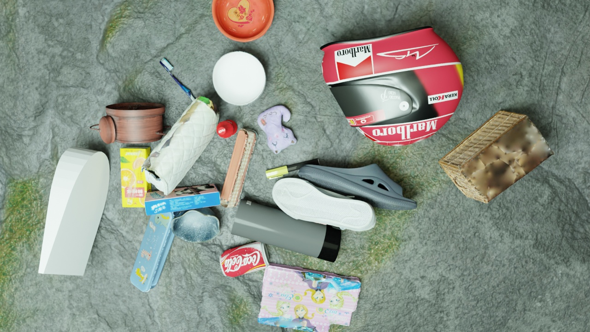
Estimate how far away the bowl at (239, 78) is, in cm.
91.3
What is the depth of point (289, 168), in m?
0.96
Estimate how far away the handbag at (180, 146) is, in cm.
87.0
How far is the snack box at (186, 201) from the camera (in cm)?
92.0
